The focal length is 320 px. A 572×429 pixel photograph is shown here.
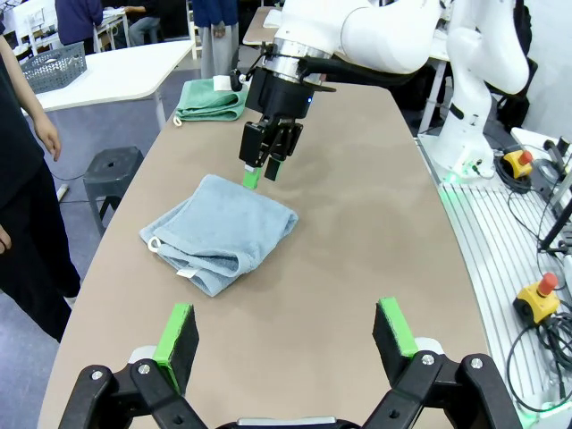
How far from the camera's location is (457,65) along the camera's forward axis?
0.691m

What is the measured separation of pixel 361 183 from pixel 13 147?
795 millimetres

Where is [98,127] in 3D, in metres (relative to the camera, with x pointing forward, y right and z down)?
(2.391, -1.591, -0.795)

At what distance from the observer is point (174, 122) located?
0.739 metres

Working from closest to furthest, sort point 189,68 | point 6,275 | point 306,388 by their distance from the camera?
point 306,388 < point 6,275 < point 189,68

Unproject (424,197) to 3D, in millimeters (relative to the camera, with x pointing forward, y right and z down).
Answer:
(572, 265, -42)

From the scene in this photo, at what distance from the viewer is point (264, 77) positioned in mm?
442

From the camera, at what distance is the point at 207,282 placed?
0.438 meters

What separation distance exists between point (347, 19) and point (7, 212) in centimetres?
82.8

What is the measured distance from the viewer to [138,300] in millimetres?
416

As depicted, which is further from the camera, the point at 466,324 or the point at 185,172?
the point at 185,172

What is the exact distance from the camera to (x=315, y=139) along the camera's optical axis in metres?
0.688

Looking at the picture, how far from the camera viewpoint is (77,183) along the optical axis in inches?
75.82

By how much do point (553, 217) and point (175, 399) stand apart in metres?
1.077

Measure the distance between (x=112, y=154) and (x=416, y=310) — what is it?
154.2 cm

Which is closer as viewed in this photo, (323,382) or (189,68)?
(323,382)

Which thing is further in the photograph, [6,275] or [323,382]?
[6,275]

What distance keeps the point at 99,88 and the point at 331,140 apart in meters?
0.843

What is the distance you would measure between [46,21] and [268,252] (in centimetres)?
396.3

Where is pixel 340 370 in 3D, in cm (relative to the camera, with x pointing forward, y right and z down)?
(35.9, 6.7, 18.1)

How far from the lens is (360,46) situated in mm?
392

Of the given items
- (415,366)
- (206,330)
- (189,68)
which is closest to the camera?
(415,366)

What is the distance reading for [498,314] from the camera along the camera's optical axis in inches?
21.68
